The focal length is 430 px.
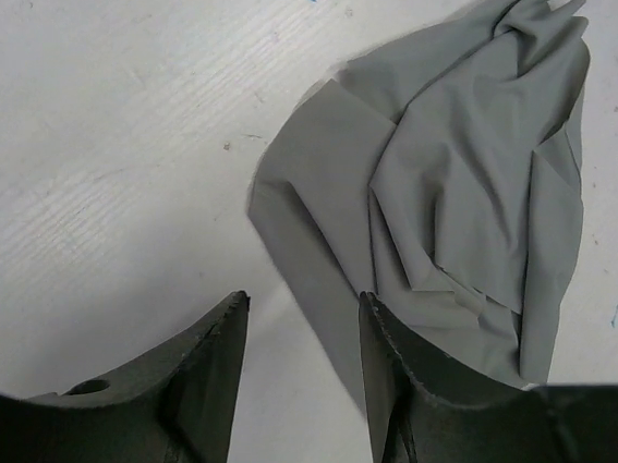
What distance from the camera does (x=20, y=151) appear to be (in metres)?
0.158

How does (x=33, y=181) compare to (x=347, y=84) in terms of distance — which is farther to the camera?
(x=347, y=84)

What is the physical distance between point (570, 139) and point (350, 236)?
15.2cm

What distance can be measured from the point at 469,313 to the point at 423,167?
8.5 centimetres

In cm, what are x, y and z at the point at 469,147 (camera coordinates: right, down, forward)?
(8.4, -4.4, 21.9)

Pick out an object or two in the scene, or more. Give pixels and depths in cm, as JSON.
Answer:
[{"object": "underwear", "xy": [463, 193], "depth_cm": 22.1}]

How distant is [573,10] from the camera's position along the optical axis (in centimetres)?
23.4

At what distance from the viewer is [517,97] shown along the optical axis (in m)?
0.226

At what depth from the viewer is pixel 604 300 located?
26.3cm

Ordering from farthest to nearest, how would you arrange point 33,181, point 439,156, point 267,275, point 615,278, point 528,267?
point 615,278, point 528,267, point 439,156, point 267,275, point 33,181

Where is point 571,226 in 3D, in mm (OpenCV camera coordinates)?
(158, -3, 247)

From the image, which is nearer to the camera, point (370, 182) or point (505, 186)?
point (370, 182)

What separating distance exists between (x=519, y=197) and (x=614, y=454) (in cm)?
22.8

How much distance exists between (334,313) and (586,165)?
0.596ft

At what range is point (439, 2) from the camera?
0.207 m

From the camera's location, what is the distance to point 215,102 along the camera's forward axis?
0.584ft

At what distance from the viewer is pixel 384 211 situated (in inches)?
8.12

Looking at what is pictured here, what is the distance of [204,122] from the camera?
17.7 cm
